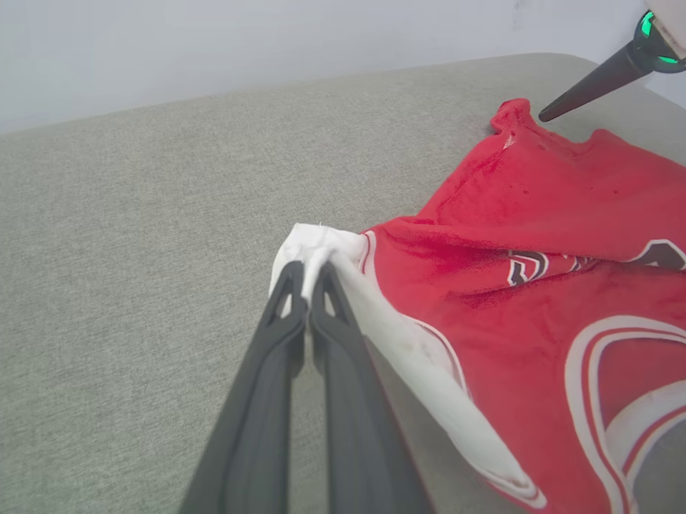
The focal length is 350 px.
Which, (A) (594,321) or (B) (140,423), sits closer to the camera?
(B) (140,423)

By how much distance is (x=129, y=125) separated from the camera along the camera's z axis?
323 millimetres

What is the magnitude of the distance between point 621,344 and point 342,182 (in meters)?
0.216

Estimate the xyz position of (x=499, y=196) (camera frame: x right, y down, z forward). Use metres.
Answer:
(0.124, -0.049, 0.283)

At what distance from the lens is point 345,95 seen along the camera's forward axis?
0.389m

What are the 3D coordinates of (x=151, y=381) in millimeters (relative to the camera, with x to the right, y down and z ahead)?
(-101, 66, 177)

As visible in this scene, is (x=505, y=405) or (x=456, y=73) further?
(x=456, y=73)

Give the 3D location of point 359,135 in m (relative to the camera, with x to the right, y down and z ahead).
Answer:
(0.015, -0.116, 0.329)

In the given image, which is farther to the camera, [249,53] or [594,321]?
[249,53]

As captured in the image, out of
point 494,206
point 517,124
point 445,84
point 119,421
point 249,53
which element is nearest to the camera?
point 119,421

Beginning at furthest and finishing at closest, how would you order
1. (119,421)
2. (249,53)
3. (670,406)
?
(249,53), (670,406), (119,421)

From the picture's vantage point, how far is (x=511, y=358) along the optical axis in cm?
20.5

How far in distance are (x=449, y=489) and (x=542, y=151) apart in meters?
0.280

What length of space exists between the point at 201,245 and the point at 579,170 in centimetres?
32.0

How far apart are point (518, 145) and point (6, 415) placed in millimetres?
402

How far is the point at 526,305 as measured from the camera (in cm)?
22.5

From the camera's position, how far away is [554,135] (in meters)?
0.349

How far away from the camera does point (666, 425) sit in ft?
0.637

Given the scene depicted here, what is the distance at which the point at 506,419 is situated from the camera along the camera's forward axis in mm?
184

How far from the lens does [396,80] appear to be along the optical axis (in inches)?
16.88

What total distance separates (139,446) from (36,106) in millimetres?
545

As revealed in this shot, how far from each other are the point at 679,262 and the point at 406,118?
249mm

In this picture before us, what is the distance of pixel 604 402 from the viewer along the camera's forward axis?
0.195m
